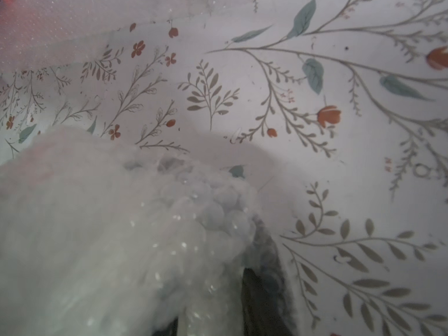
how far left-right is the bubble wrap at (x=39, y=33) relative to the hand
left: 23.4 centimetres
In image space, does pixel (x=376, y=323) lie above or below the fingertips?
below
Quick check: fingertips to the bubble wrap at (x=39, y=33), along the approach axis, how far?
24.7 centimetres
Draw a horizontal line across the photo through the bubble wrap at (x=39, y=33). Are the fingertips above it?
no
